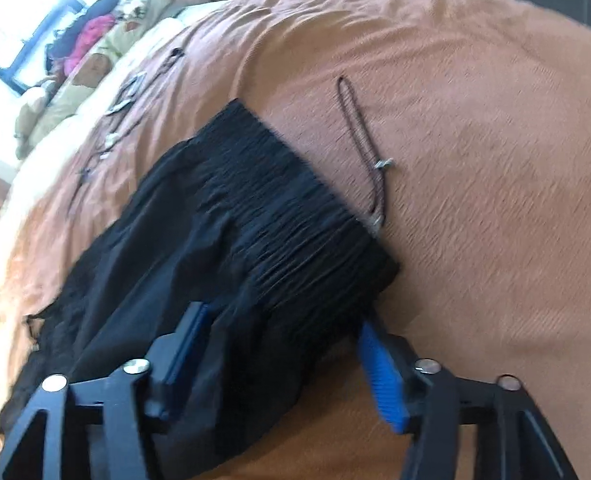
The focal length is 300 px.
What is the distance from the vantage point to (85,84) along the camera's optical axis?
0.966 meters

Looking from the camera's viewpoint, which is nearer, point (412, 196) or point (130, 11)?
point (412, 196)

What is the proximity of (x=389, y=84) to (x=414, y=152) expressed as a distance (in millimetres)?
66

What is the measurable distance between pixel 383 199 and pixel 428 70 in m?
0.111

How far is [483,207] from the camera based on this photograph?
0.135 metres

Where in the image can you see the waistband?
[285, 214]

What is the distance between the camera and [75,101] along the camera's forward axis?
97.4cm

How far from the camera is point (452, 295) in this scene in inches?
5.02

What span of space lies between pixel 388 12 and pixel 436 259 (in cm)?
25.5

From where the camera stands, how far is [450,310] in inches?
4.91

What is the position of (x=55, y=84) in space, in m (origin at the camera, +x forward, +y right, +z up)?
(1.006, -1.132, 0.739)

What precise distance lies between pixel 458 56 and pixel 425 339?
0.646ft

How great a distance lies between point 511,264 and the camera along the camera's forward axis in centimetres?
11.7

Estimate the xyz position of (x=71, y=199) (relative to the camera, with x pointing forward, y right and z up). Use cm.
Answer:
(42.7, -38.0, 6.7)

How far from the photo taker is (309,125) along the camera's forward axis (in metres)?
0.217

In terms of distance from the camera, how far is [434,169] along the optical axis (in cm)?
15.7

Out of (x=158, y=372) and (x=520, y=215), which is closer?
(x=158, y=372)

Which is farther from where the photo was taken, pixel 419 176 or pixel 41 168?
pixel 41 168
